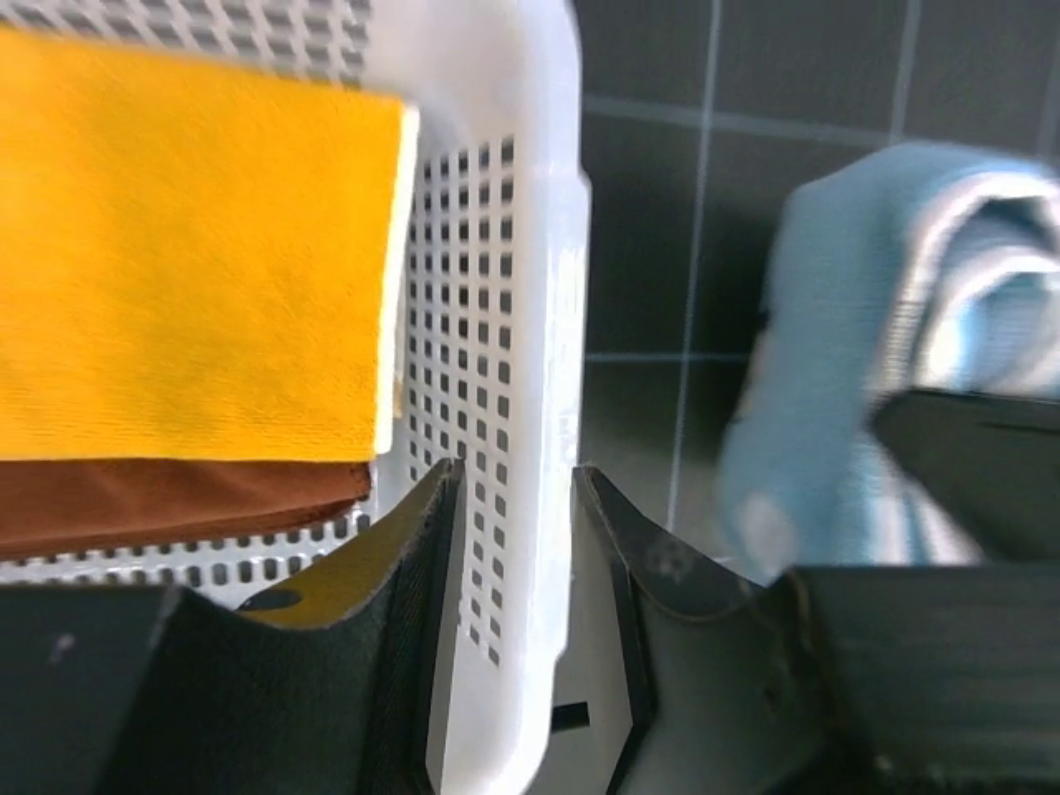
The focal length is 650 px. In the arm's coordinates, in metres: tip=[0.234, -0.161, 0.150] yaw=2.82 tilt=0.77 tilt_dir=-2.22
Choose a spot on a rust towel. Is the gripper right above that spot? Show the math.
Rust towel: pixel (60, 505)
Spot straight below the gripper: (455, 427)
Offset right in the picture ≈ -0.126 m
Offset up in the picture ≈ -0.027 m
Picture right, in the arm's axes = (cos(yaw), sin(yaw)) = (cos(2.82), sin(2.82)) = (-0.949, 0.316)
Picture up, in the arm's axes = (-sin(yaw), cos(yaw)) = (-0.316, -0.949)
Move = offset right * picture right + offset up * picture up = -0.126 * (-0.949, 0.316) + (-0.027) * (-0.316, -0.949) = (0.128, -0.014) m
Goal = tip + move = (0.234, -0.161) + (0.128, -0.014) = (0.362, -0.175) m
Distance to move = sqrt(0.128^2 + (-0.014)^2) = 0.129 m
Lined up (within 0.02 m)? 0.129 >= 0.02, so no
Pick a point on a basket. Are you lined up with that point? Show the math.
Basket: pixel (487, 67)
Spot straight below the gripper: (455, 427)
Offset right in the picture ≈ 0.005 m
Offset up in the picture ≈ 0.103 m
Picture right, in the arm's axes = (cos(yaw), sin(yaw)) = (cos(2.82), sin(2.82)) = (-0.949, 0.316)
Picture up, in the arm's axes = (-sin(yaw), cos(yaw)) = (-0.316, -0.949)
Move = offset right * picture right + offset up * picture up = 0.005 * (-0.949, 0.316) + 0.103 * (-0.316, -0.949) = (-0.037, -0.096) m
Goal = tip + move = (0.234, -0.161) + (-0.037, -0.096) = (0.197, -0.257) m
Distance to move = sqrt((-0.037)^2 + (-0.096)^2) = 0.103 m
Lined up (within 0.02 m)? 0.103 >= 0.02, so no
